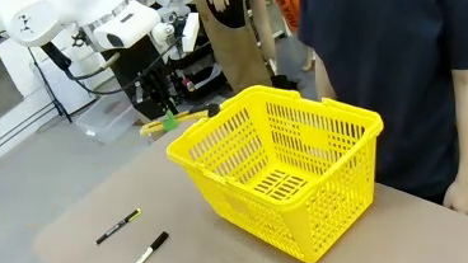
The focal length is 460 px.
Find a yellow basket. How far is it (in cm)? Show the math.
Position in the image: (284, 163)
Edge pixels: (214, 118), (368, 204)
Size in pixels = √((368 - 214)² + (204 - 118)²) = 176 px
True size ≈ 35.8 cm
Depth = focal length · true size / size in pixels = 460 · 35.8 / 176 = 93.6 cm
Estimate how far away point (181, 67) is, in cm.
329.1
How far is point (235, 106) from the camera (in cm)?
95.0
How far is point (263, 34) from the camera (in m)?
2.76
